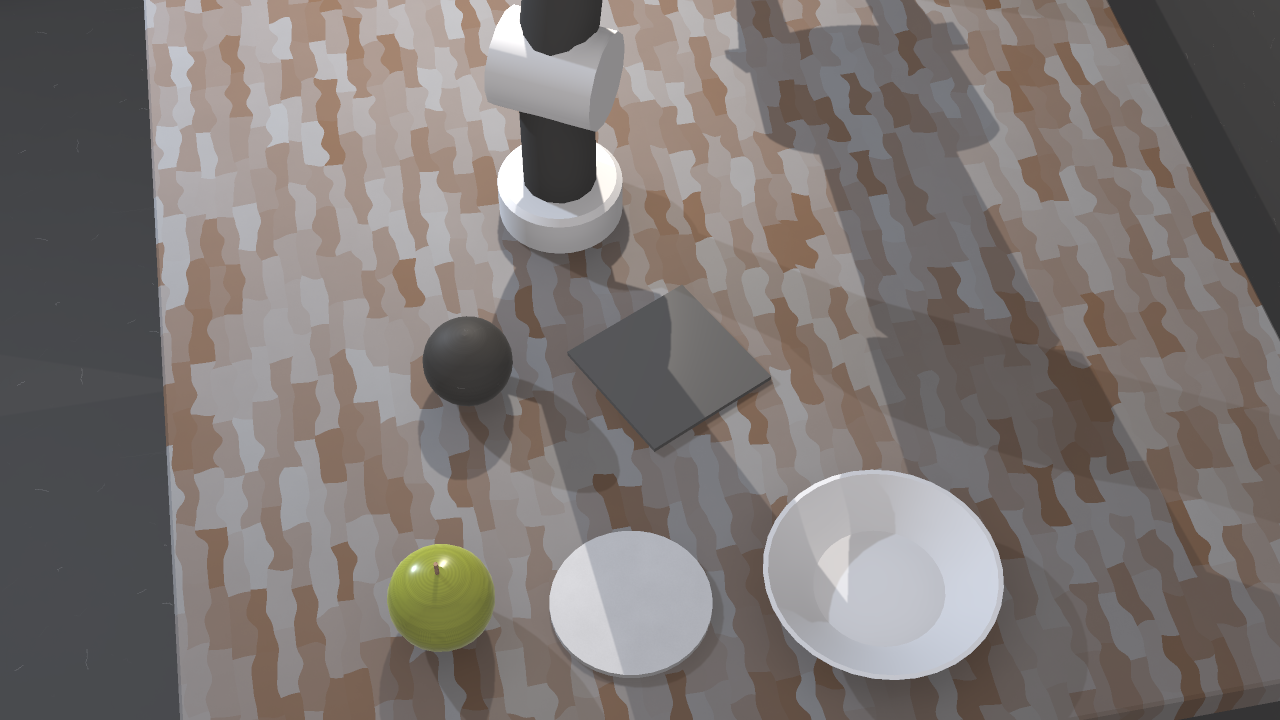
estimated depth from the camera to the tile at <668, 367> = 1171 millimetres
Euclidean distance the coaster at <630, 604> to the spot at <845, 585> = 128 millimetres
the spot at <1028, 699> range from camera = 1037 millimetres
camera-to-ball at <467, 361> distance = 1114 millimetres
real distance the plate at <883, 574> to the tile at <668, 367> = 199 millimetres
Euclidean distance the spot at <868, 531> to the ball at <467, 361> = 266 millimetres
